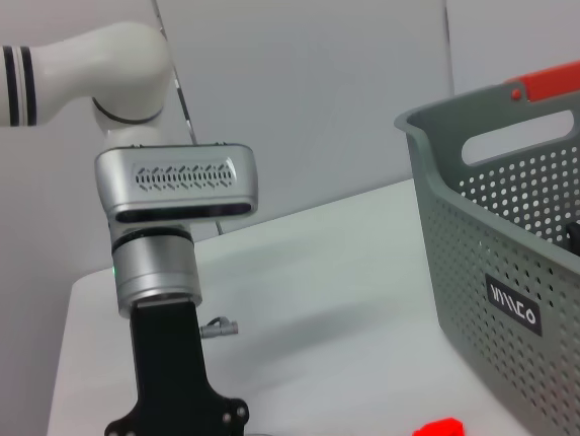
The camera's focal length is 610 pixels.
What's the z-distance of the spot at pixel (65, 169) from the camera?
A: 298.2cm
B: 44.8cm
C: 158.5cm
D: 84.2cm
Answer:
D
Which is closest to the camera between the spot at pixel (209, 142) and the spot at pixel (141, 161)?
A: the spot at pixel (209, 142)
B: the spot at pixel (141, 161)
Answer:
B
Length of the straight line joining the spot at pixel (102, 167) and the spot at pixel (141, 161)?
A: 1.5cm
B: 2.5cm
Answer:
B
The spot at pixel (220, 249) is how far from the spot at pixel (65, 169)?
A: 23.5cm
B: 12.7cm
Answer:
A
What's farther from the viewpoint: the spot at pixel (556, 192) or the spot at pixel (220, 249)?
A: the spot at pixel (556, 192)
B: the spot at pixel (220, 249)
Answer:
B
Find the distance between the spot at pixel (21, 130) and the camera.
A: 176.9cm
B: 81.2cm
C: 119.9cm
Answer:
B
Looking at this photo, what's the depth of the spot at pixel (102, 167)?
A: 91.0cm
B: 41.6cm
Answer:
B
